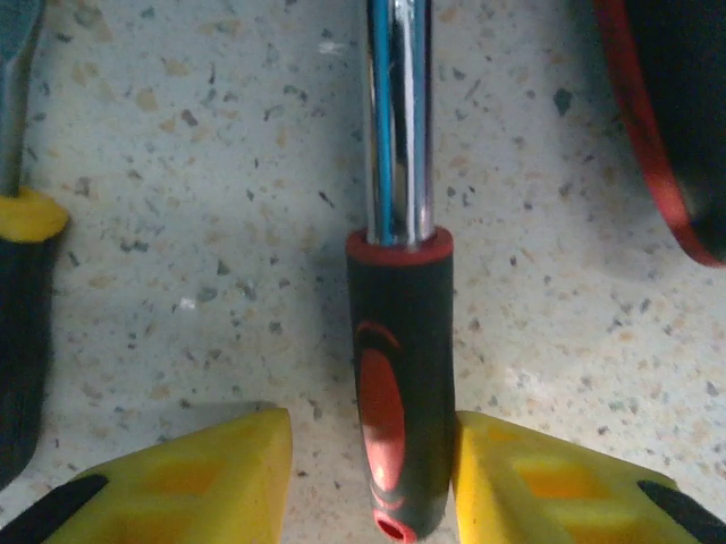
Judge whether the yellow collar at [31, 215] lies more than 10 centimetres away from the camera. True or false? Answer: false
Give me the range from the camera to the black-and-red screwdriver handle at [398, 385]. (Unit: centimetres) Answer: ~7.3 centimetres
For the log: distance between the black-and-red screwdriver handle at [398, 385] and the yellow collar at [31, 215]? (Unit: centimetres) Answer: ~6.6 centimetres
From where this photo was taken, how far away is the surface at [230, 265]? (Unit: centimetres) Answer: ~8.3 centimetres
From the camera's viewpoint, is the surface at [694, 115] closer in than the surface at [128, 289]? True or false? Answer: true
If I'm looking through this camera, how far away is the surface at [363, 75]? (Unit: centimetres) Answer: ~6.3 centimetres
